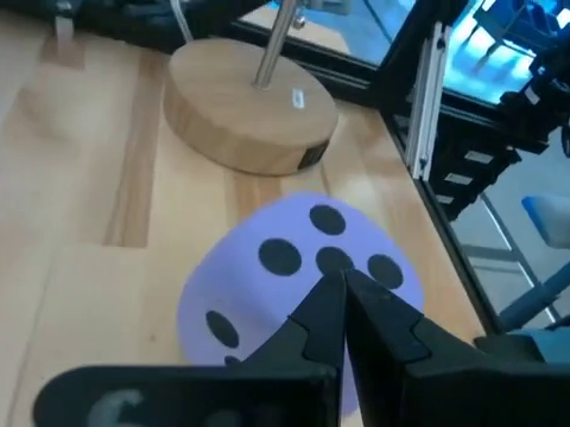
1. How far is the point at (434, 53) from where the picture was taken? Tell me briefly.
In camera coordinates, the point at (434, 53) has a depth of 36.7 cm.
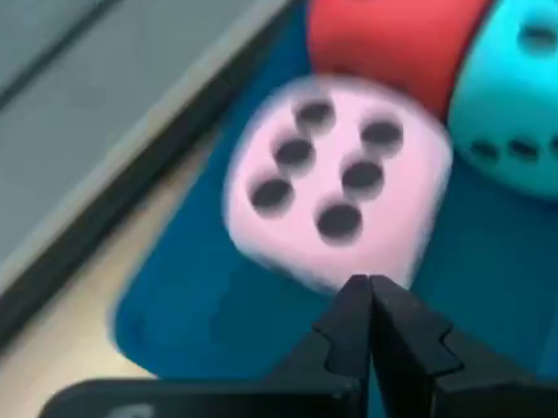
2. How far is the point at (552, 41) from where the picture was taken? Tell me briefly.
In camera coordinates, the point at (552, 41) has a depth of 15.3 cm.
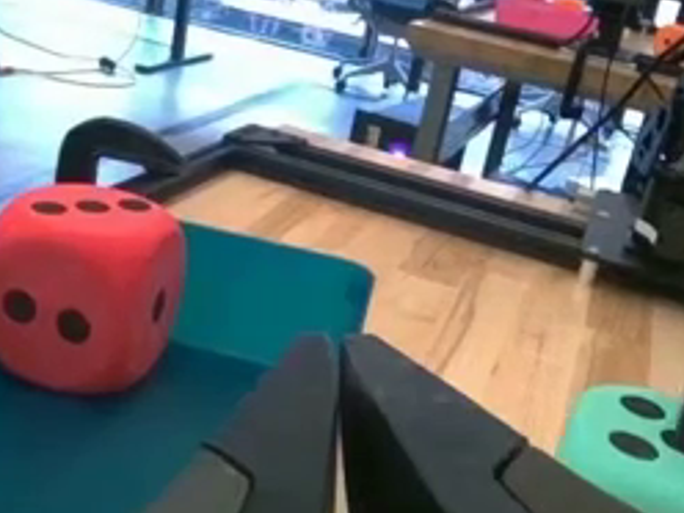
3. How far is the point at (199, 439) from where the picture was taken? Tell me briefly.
In camera coordinates, the point at (199, 439) has a depth of 41.0 cm.
